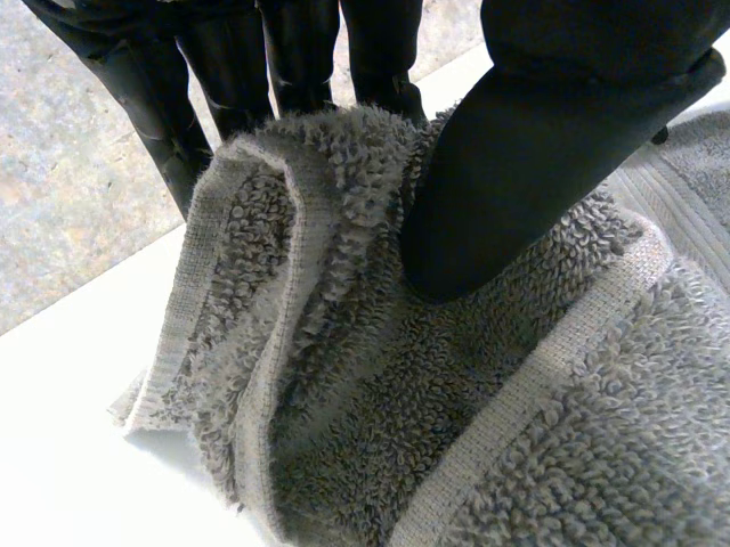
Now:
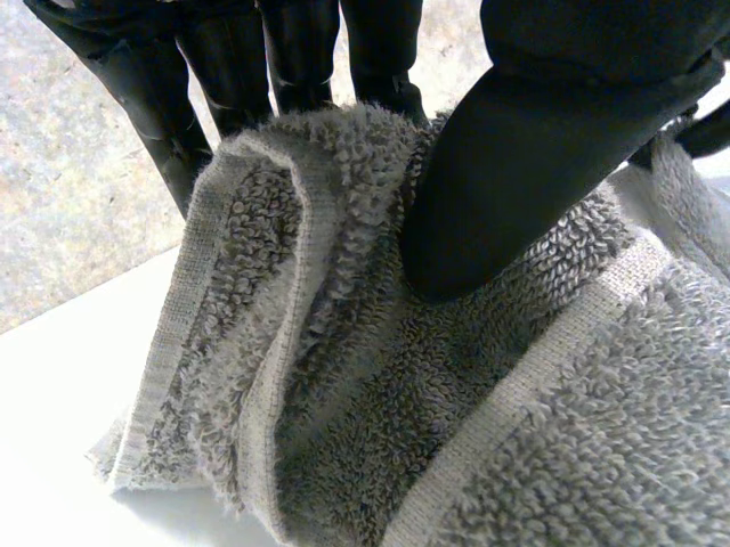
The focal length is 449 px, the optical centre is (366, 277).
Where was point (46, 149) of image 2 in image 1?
[39, 139]
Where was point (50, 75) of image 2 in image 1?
[35, 63]
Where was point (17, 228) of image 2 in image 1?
[21, 220]
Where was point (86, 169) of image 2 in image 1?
[80, 156]
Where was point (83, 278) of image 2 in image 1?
[91, 264]
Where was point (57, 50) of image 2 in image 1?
[37, 37]
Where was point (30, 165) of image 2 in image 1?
[25, 157]
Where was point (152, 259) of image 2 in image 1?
[155, 241]
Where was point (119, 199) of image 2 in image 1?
[116, 184]
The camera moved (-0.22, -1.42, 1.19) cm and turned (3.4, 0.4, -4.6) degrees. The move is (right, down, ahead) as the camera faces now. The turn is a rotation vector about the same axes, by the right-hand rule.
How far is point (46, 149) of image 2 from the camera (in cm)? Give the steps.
In image 1: (39, 139)
Lens distortion: small
Without the rotation = (39, 139) rotated by (-3.4, -0.4, 4.6) degrees = (51, 142)
Parallax in y = 142 − 149 = -7 px, too small to triangulate
Estimated depth ≈ 56.6 cm
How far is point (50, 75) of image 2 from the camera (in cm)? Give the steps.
In image 1: (35, 63)
Lens distortion: small
Without the rotation = (35, 63) rotated by (-3.4, -0.4, 4.6) degrees = (56, 69)
Parallax in x = 56 − 50 = 6 px, too small to triangulate
Estimated depth ≈ 54.9 cm
